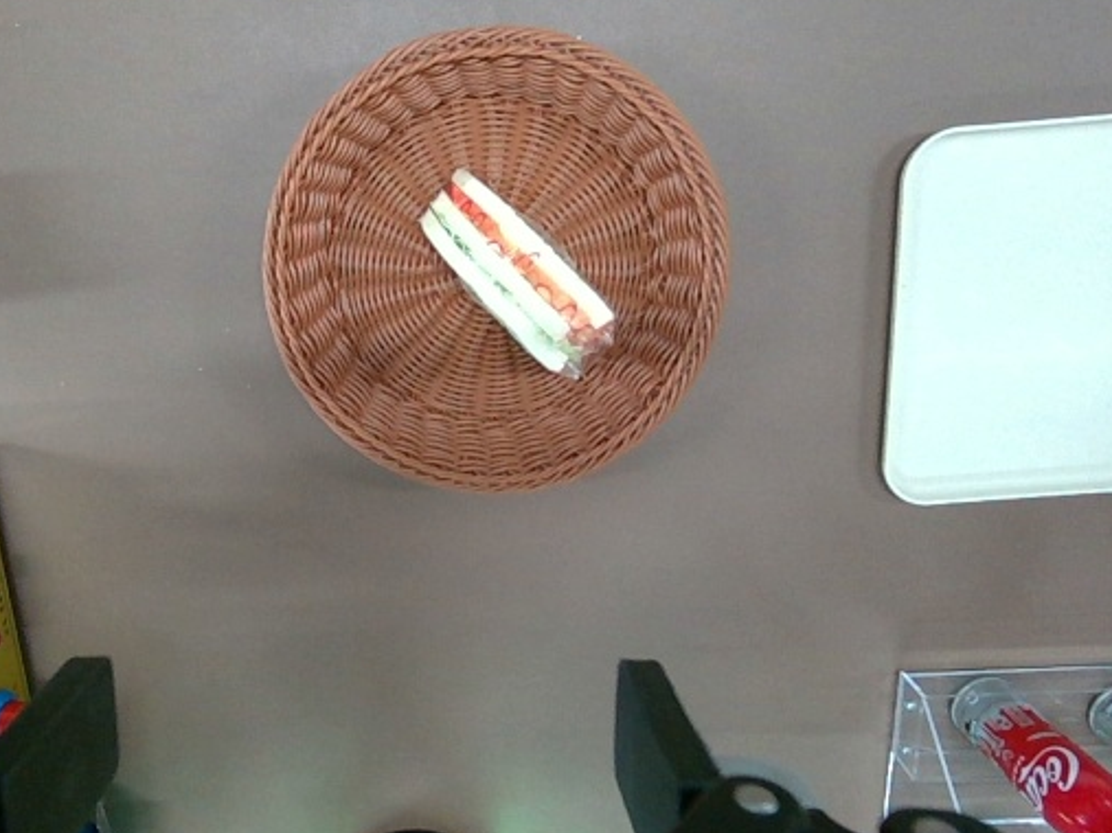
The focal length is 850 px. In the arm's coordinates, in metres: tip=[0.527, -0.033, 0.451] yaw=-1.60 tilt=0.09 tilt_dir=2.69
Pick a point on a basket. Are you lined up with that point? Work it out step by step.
Basket: pixel (389, 391)
Spot straight below the gripper: (437, 319)
Offset right in the picture ≈ -0.035 m
Offset up in the picture ≈ -0.051 m
Picture right, in the arm's axes = (cos(yaw), sin(yaw)) = (cos(-1.60), sin(-1.60)) = (-0.029, -1.000)
Picture up, in the arm's axes = (-sin(yaw), cos(yaw)) = (1.000, -0.029)
Move = offset right × picture right + offset up × picture up = -0.035 × (-0.029, -1.000) + (-0.051) × (1.000, -0.029) = (-0.050, 0.036) m
Target = tip + move = (0.527, -0.033) + (-0.050, 0.036) = (0.477, 0.003) m
Distance to move = √((-0.050)² + 0.036²) = 0.062 m
Lined up (within 0.02 m)? 0.062 ≥ 0.02, so no
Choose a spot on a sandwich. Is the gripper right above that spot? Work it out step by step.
Sandwich: pixel (516, 270)
Spot straight below the gripper: (437, 319)
Offset right in the picture ≈ 0.049 m
Offset up in the picture ≈ 0.040 m
Picture right, in the arm's axes = (cos(yaw), sin(yaw)) = (cos(-1.60), sin(-1.60)) = (-0.029, -1.000)
Picture up, in the arm's axes = (-sin(yaw), cos(yaw)) = (1.000, -0.029)
Move = offset right × picture right + offset up × picture up = 0.049 × (-0.029, -1.000) + 0.040 × (1.000, -0.029) = (0.039, -0.050) m
Target = tip + move = (0.527, -0.033) + (0.039, -0.050) = (0.566, -0.083) m
Distance to move = √(0.039² + (-0.050)²) = 0.063 m
Lined up (within 0.02 m)? 0.063 ≥ 0.02, so no
